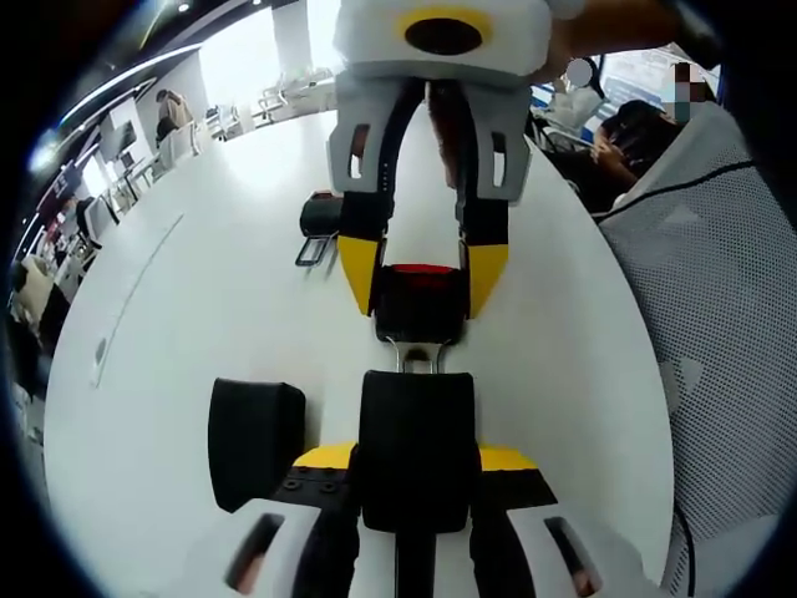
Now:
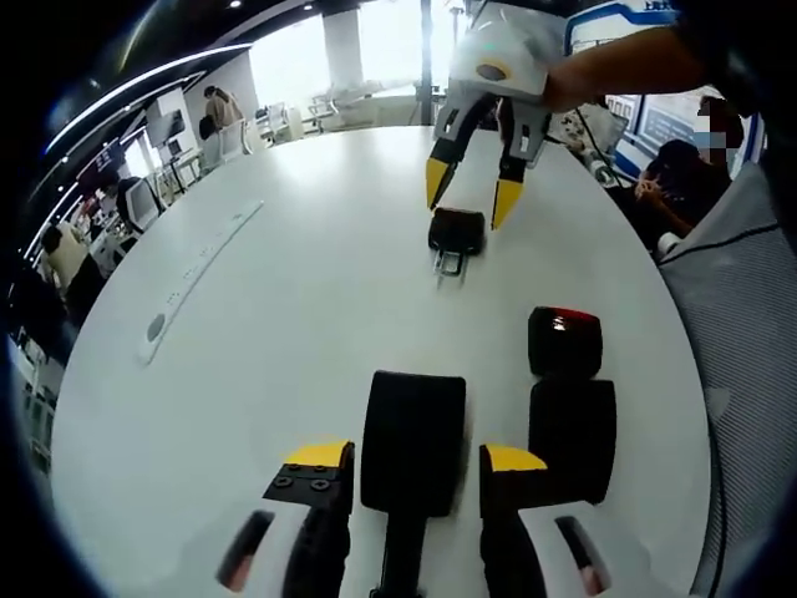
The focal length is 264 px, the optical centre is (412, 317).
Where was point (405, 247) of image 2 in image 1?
[290, 233]
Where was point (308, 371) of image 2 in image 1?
[195, 371]
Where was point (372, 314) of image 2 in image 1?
[248, 308]
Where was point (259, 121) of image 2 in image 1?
[210, 121]
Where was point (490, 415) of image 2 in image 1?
[348, 410]
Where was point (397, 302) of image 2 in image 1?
[271, 292]
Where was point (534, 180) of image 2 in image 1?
hidden
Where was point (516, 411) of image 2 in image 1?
hidden
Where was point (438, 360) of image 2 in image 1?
[299, 350]
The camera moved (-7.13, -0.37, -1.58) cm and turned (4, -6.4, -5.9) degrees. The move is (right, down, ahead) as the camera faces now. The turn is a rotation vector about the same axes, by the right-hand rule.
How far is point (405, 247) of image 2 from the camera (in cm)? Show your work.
Same point in image 1: (290, 233)
Lens distortion: too large to triangulate
Estimated depth ≈ 24.3 cm
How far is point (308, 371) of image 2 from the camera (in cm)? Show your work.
Same point in image 1: (195, 371)
Lens distortion: too large to triangulate
Estimated depth ≈ 16.9 cm
